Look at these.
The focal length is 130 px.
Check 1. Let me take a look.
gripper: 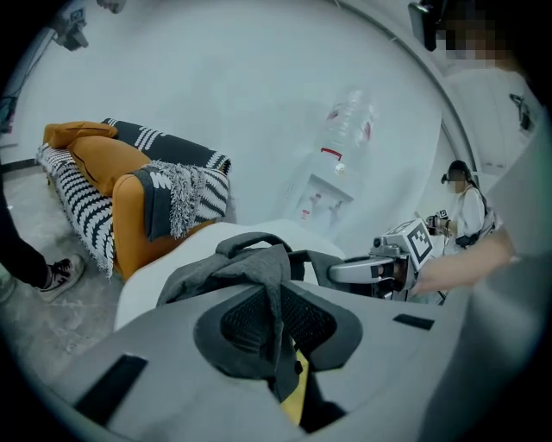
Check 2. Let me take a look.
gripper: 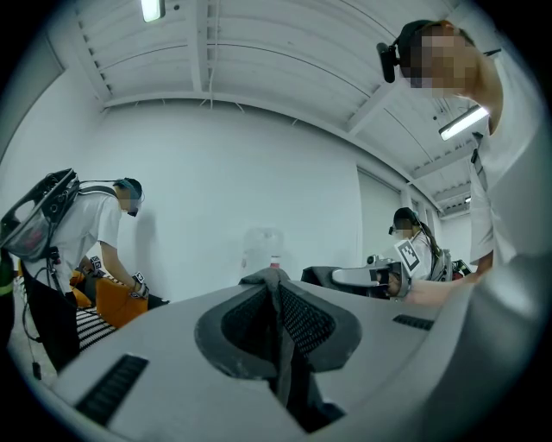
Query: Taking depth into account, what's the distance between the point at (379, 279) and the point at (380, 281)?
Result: 0.7 cm
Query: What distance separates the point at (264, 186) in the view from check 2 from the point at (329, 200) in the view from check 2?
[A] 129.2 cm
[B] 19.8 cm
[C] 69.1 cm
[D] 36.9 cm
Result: C
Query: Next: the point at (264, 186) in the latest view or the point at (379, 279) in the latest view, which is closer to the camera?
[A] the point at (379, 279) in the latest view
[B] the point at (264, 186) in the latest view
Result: A
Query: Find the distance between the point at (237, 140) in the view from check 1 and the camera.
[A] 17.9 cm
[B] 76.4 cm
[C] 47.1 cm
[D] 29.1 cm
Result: B
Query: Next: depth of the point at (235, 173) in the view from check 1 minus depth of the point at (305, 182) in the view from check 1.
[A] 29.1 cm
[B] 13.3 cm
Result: A
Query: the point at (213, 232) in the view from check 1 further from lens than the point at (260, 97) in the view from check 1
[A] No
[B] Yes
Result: A
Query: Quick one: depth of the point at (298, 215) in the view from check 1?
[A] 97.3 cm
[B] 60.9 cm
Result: B
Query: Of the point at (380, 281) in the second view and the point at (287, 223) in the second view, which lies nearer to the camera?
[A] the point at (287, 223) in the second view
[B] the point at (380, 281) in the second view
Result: B
